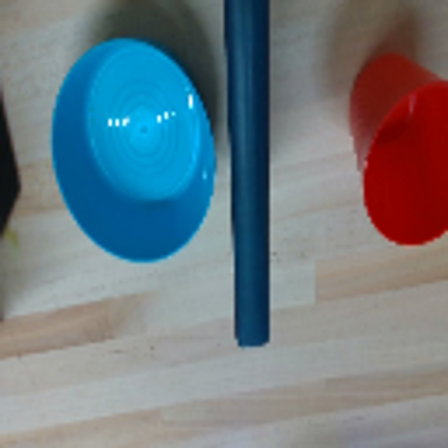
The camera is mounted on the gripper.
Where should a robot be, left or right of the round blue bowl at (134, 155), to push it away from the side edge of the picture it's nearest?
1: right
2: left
2
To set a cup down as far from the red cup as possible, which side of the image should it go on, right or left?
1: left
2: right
1
